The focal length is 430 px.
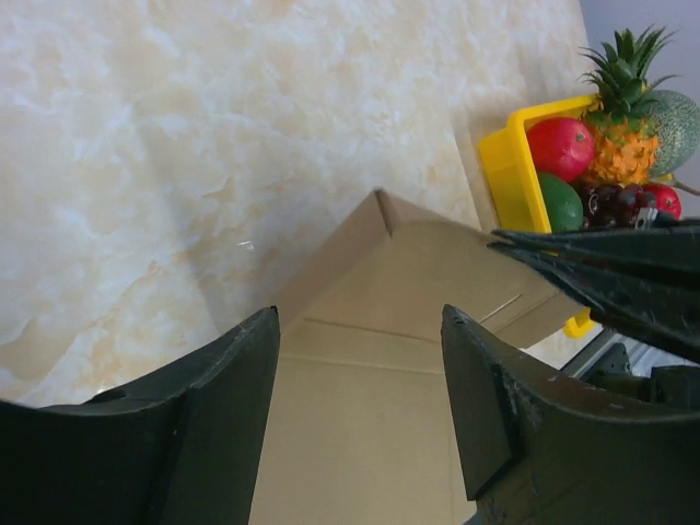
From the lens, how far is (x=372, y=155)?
38.7 centimetres

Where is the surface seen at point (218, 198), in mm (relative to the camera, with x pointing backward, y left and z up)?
(-301, 97, 46)

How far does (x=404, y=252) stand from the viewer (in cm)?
24.8

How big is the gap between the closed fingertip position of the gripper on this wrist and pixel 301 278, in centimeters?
11.4

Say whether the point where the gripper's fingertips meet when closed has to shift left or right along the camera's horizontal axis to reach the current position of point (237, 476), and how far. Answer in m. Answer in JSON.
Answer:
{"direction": "left", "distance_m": 0.029}

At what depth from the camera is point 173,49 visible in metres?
0.291

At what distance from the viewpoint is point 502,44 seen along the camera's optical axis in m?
0.522

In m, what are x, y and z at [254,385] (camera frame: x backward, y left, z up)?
(-0.116, 0.028, -0.033)

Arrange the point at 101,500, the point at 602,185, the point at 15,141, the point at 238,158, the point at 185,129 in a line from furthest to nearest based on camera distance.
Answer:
the point at 602,185 > the point at 238,158 > the point at 185,129 > the point at 15,141 > the point at 101,500

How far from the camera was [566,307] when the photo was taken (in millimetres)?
338

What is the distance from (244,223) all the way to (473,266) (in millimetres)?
164

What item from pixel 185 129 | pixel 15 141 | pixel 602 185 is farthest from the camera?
pixel 602 185

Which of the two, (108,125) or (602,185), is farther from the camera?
(602,185)

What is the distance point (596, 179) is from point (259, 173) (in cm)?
40.6

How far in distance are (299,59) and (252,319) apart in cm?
28.7

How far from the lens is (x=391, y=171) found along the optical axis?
39.8 cm

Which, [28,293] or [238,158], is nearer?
[28,293]

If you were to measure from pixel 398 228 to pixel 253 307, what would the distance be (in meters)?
0.145

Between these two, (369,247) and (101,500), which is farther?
(369,247)

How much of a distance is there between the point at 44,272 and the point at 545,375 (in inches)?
10.43

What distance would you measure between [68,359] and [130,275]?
2.29 inches

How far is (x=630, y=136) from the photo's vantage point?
481 mm

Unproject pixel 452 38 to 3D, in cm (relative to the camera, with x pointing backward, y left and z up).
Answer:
(-46.6, -10.6, 24.7)

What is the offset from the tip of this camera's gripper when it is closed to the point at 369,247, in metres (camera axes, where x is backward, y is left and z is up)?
(-0.068, -0.006, 0.027)

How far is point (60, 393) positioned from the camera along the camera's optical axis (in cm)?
24.0

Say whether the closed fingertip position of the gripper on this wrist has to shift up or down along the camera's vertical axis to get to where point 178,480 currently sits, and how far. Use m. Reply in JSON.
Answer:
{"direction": "down", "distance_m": 0.017}

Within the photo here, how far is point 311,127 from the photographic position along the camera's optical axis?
35.1 cm
